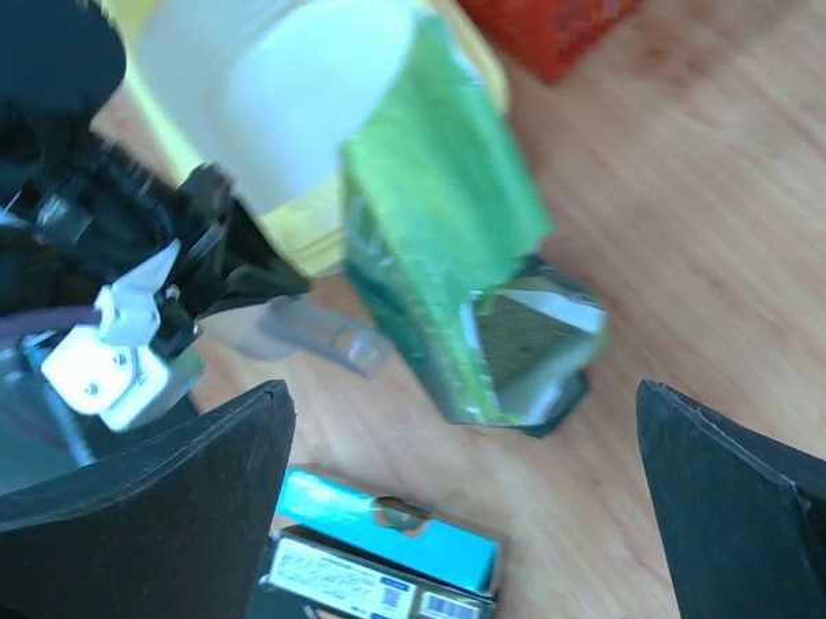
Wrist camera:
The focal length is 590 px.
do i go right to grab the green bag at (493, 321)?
Yep
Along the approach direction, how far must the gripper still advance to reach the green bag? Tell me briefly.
0.11 m forward.
